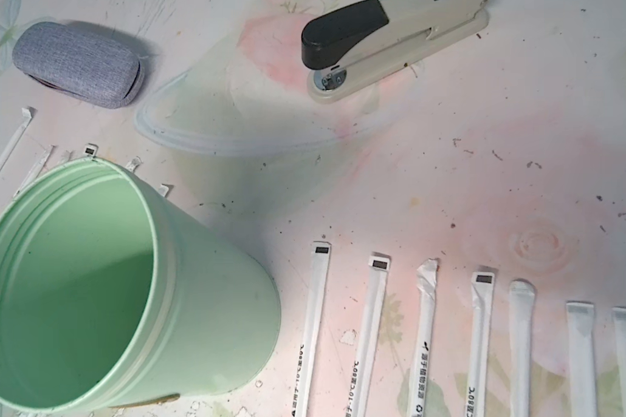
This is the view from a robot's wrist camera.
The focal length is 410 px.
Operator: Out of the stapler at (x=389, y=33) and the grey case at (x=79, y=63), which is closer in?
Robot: stapler
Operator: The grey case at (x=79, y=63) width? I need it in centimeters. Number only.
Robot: 6.7
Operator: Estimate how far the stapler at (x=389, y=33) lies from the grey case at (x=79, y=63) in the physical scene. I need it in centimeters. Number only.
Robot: 30.1
